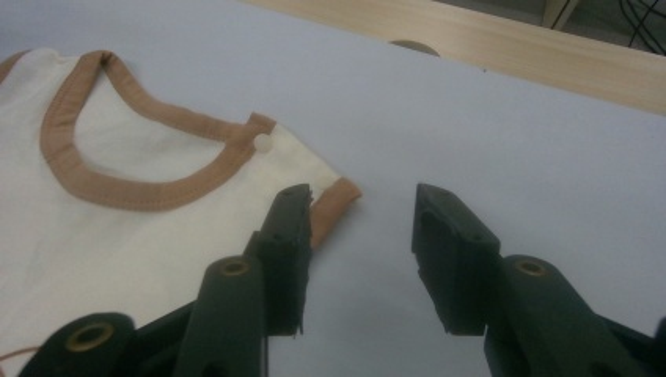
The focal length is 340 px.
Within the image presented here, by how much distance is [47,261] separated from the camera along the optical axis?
0.138 m

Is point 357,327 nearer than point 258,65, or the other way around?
point 357,327

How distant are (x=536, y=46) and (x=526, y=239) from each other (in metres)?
0.178

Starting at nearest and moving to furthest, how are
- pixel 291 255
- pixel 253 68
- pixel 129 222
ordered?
pixel 291 255 → pixel 129 222 → pixel 253 68

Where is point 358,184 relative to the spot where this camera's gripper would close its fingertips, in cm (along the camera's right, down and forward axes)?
(0.3, -0.8, 4.7)

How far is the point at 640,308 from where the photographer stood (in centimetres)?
12.9

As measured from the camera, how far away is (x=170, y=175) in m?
0.162

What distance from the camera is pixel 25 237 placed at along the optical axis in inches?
5.66

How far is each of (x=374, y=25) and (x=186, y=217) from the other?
20.1cm

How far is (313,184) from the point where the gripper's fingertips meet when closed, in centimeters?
4.8

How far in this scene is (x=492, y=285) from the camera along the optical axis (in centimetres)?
6.8

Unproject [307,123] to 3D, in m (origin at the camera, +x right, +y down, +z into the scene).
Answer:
(-0.013, -0.034, 0.180)

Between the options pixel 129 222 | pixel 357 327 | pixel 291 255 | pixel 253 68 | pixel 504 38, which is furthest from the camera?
pixel 504 38

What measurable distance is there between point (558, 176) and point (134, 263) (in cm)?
19.4

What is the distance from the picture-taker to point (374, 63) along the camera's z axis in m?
0.206

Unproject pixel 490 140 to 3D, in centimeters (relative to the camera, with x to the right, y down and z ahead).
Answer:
(8.1, -2.5, 17.4)

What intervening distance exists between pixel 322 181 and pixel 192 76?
0.355 feet

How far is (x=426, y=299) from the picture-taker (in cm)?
13.1

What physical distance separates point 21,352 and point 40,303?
0.060 ft

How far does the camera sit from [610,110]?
186 millimetres

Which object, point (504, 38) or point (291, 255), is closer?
point (291, 255)

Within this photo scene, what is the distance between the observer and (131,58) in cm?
20.7

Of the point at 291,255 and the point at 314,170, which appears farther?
the point at 314,170

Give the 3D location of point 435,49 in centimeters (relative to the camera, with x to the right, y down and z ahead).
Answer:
(7.4, -10.1, 24.6)

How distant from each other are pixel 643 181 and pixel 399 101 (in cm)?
12.2

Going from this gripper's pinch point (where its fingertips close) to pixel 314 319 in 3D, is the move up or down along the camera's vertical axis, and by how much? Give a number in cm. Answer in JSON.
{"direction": "down", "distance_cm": 4.2}

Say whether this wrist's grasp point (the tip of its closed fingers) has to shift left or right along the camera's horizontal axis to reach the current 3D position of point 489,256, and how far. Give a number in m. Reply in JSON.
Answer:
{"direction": "right", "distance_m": 0.023}
